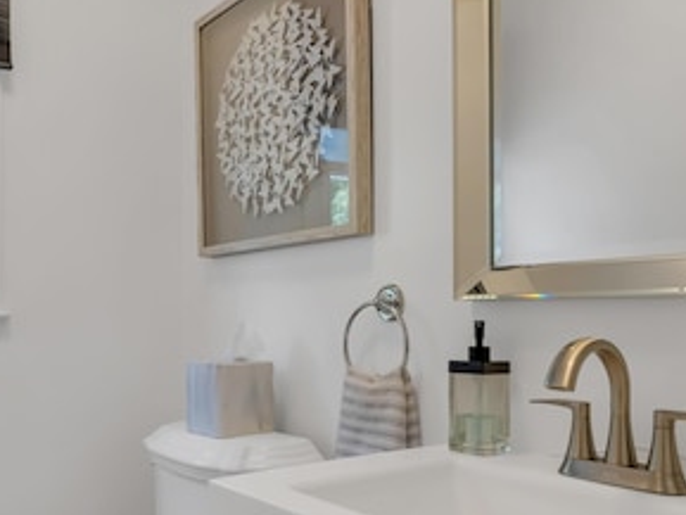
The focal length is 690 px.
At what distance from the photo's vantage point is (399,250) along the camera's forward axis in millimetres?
1267

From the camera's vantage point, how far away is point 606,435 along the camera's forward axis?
96 centimetres

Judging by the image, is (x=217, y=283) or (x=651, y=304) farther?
(x=217, y=283)

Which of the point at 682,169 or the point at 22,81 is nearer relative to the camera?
the point at 682,169

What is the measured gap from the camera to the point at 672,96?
952mm

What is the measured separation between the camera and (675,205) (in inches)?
36.5

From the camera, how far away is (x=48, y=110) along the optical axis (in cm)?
168

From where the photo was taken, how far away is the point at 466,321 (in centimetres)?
115

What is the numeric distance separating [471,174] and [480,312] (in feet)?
0.72

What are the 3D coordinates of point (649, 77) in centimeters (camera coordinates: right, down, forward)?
(39, -23, 98)

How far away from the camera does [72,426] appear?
164 centimetres

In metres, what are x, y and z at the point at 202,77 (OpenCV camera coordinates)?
(-0.37, -0.46, 1.80)

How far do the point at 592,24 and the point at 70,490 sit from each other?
1.48m

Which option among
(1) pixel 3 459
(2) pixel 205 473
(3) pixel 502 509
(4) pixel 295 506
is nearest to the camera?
(4) pixel 295 506

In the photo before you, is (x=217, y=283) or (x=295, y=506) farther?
(x=217, y=283)

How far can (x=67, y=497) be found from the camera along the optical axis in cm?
161

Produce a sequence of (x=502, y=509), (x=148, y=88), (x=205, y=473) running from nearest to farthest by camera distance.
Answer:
1. (x=502, y=509)
2. (x=205, y=473)
3. (x=148, y=88)

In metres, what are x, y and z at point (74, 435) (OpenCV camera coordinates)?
(-0.68, 0.45, 1.64)

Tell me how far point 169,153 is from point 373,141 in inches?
30.5

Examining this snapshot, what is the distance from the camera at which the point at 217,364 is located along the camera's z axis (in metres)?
1.36

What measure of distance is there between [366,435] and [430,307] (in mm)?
250

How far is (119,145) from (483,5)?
3.40 feet

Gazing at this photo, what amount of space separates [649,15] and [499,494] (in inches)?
26.0
